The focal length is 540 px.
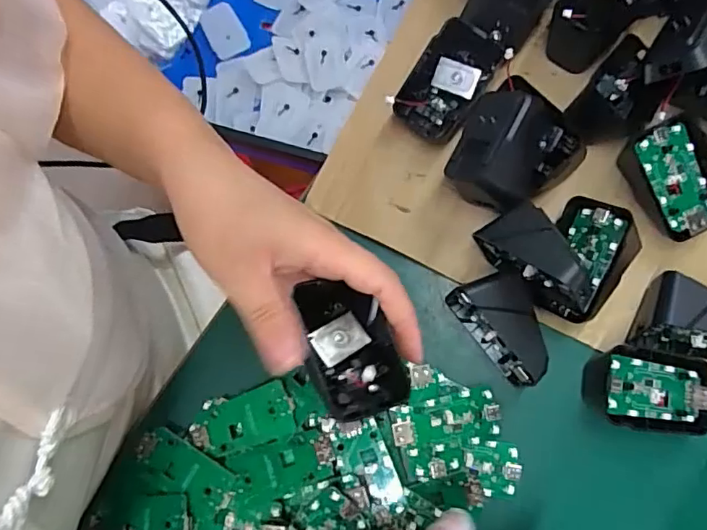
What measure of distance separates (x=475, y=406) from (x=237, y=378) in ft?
0.523

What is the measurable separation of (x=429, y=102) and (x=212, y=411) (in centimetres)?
23.7

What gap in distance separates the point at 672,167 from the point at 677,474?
18.1cm

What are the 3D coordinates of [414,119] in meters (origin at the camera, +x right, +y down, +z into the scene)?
(0.041, -0.096, 0.357)

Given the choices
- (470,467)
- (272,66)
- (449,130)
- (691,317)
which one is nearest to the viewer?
(691,317)

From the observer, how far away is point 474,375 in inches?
13.12

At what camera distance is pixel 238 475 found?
32.4 cm

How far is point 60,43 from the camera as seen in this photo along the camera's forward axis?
29.4 cm

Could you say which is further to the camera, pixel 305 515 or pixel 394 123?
pixel 394 123

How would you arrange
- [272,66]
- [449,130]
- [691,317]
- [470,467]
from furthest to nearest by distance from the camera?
[272,66] → [449,130] → [470,467] → [691,317]

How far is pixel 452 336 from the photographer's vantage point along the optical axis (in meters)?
0.338

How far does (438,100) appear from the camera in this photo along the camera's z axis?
0.348 metres

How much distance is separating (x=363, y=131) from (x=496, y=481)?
0.775 feet

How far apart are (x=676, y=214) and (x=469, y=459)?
19.2 cm

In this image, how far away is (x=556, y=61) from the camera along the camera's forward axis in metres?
0.359

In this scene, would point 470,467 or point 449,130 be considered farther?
point 449,130

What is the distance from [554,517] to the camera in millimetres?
312

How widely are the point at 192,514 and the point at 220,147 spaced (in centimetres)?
21.1

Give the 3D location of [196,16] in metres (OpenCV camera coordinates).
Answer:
(-0.192, -0.309, 0.694)

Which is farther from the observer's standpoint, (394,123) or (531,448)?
(394,123)

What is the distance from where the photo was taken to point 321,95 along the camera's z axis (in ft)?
2.108

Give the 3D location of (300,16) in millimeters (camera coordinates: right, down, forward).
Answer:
(-64, -307, 683)

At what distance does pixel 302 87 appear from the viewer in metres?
0.643
